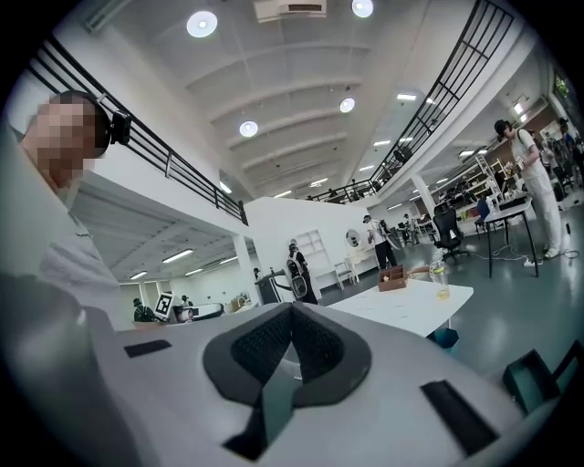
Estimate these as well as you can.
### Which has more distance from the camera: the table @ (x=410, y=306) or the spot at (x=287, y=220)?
The spot at (x=287, y=220)

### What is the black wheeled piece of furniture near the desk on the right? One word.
Chair

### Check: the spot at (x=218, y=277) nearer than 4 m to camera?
No

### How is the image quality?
The image is fairly soft, with strong fisheye distortion and dark corners.

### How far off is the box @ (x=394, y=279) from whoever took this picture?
Approx. 0.76 m

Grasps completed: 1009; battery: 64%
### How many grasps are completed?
1009 grasps have been completed.

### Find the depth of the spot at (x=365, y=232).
Approx. 4.11 m

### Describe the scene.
A wide fisheye view shows a large indoor workspace with a high white ceiling and railed upper levels. Several people stand around the room near tables and shelves, and one person with a blurred face is close by on the left. Dark gripper parts and a pale surface fill the foreground.

